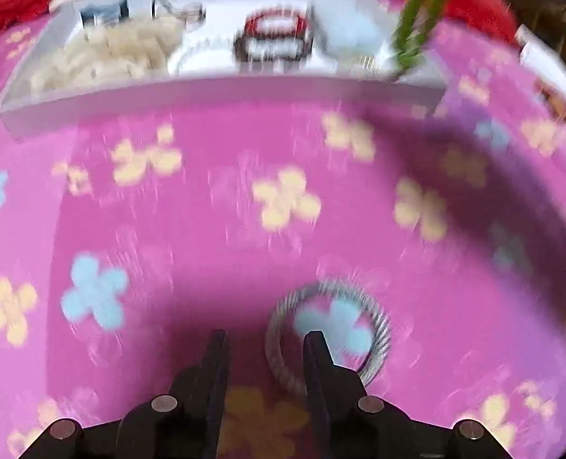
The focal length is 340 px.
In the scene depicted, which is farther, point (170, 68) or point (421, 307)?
point (170, 68)

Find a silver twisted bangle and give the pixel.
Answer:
(325, 335)

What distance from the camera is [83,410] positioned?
114 mm

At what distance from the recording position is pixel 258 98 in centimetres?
21.6

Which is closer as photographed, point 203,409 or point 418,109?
point 203,409

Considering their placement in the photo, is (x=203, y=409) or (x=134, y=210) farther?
(x=134, y=210)

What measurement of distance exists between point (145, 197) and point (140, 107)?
7.2 centimetres

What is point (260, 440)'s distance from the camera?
0.121 m

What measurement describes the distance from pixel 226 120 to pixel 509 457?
220 millimetres

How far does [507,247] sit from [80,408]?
0.261 metres

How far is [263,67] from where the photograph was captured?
9.26 inches

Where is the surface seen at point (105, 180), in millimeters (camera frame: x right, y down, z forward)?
(-102, -30, 176)

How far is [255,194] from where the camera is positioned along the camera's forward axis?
18.3 cm

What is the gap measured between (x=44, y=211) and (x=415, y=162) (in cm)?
23.5

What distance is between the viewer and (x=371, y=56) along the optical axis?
0.259 meters

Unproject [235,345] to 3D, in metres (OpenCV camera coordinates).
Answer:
(-0.021, 0.050, 0.140)

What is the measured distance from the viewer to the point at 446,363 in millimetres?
147

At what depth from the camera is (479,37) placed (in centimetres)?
40.0
